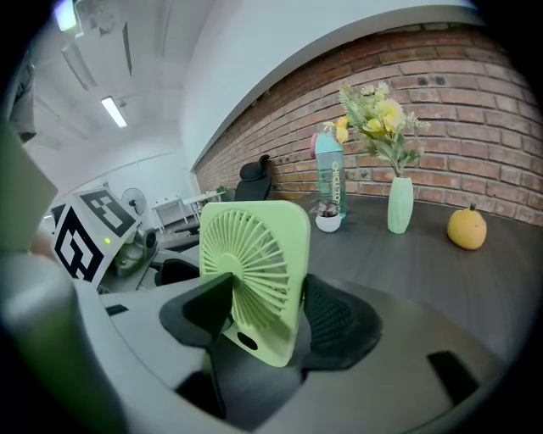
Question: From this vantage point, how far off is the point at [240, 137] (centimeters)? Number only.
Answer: 106

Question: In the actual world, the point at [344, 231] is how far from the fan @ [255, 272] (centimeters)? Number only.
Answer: 28

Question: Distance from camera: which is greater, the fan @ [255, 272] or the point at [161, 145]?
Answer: point at [161, 145]

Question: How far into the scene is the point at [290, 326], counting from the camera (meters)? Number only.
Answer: 0.08

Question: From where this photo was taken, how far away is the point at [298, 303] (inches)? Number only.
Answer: 3

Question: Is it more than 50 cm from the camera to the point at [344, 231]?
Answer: nope

